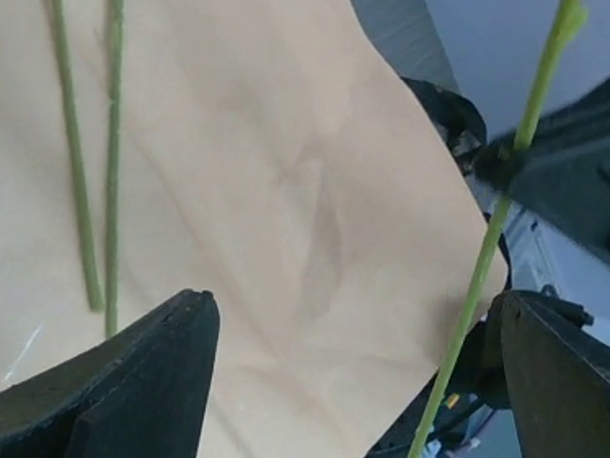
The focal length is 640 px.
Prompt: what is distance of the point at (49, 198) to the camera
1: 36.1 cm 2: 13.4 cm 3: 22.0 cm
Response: 1

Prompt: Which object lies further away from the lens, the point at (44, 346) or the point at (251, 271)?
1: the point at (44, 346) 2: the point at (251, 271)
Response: 2

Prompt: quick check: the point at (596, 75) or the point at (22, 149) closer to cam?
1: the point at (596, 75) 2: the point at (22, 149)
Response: 2

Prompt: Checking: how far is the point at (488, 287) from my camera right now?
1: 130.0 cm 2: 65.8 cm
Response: 2

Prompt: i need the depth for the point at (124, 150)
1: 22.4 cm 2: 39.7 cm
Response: 2

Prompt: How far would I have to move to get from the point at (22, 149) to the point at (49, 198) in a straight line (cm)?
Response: 2.9 cm

